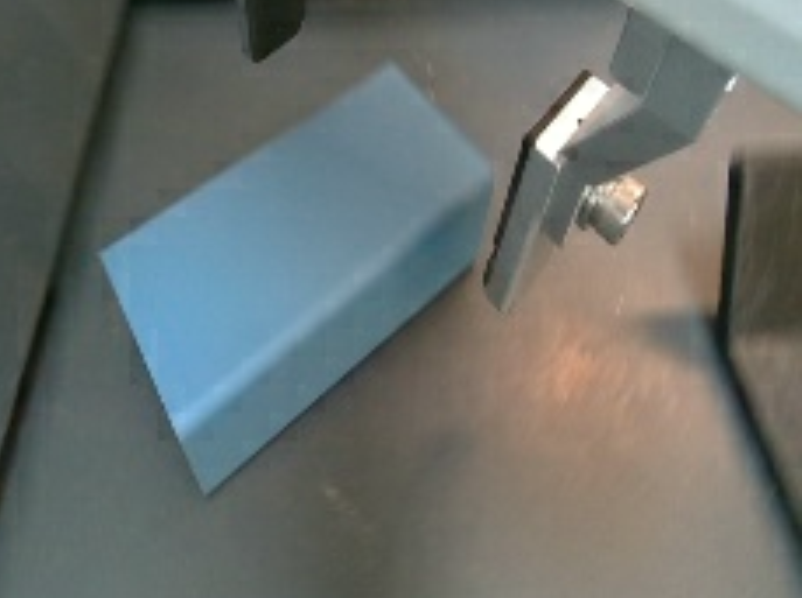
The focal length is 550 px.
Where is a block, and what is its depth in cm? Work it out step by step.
Location: (267, 285)
Endpoints: (152, 373), (483, 156)
Size in pixels = √((483 − 152)² + (373 − 156)²) = 396 px
Actual size ≈ 10.0 cm
Depth = focal length × actual size / size in pixels = 550 × 10.0 / 396 = 13.9 cm
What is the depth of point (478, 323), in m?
0.17
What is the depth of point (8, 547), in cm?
13.9
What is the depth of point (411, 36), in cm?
23.9
